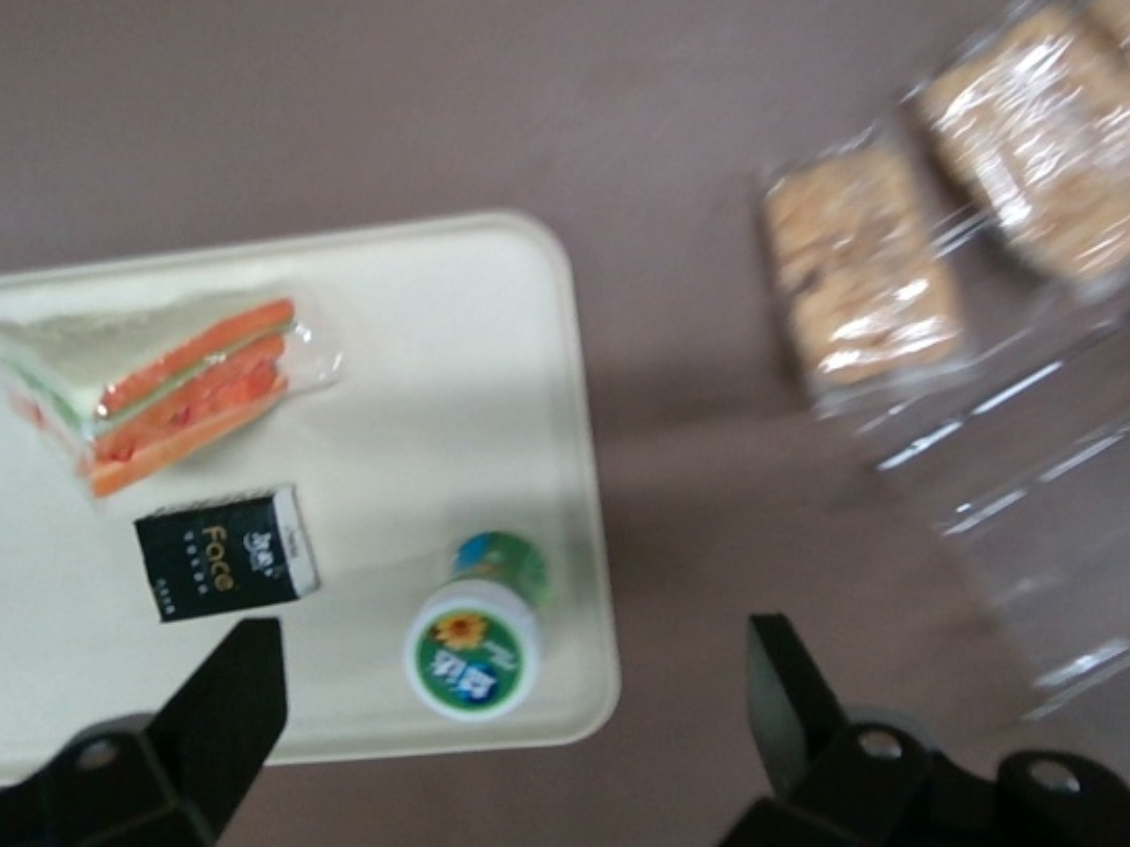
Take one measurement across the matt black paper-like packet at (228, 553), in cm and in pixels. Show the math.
True span ~ 7.6 cm
Edges: (145, 569), (307, 540)
Apparent span = sqrt((307 - 145)**2 + (569 - 540)**2) = 165 px
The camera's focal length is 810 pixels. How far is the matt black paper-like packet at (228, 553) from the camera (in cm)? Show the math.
Depth = focal length * true span / apparent span = 810 * 7.6 / 165 = 37.3 cm
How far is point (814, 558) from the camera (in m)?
0.40
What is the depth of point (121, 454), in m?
0.31
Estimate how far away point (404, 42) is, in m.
0.38
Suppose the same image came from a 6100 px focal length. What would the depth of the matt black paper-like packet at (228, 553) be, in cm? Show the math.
Depth = focal length * true span / apparent span = 6100 * 7.6 / 165 = 281.0 cm
